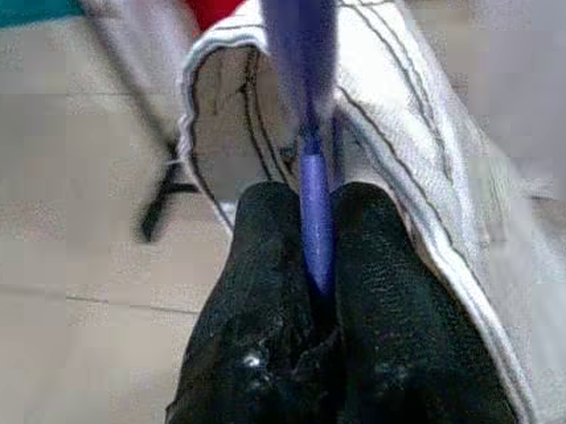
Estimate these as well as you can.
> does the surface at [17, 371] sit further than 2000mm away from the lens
nope
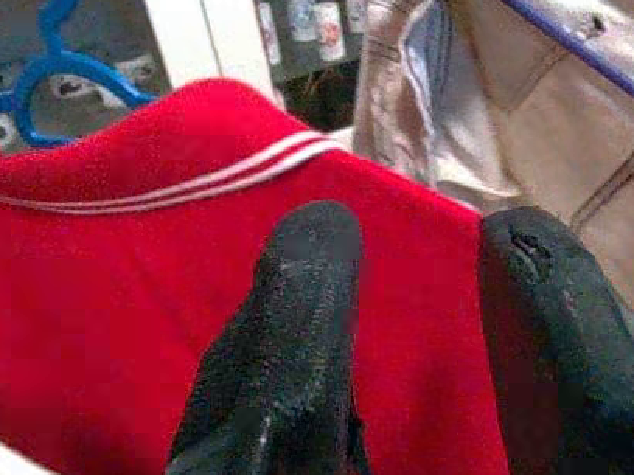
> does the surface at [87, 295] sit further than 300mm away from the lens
nope
